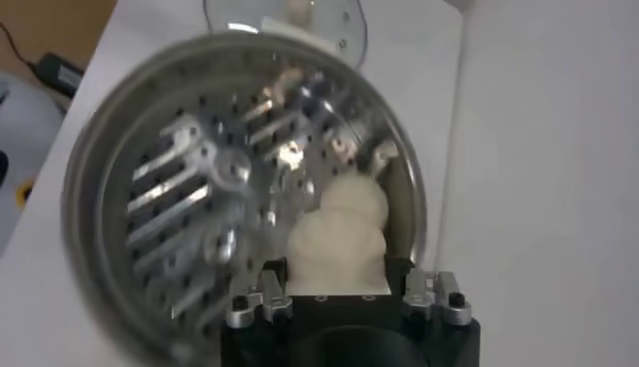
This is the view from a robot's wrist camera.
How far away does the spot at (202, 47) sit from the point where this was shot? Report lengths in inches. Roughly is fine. 11in
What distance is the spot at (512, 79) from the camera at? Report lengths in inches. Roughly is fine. 22in
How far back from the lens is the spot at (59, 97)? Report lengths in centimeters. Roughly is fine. 104cm
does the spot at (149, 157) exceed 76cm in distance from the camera no
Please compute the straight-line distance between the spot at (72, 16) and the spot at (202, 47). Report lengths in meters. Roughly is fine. 1.18m
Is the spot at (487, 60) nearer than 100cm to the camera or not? yes
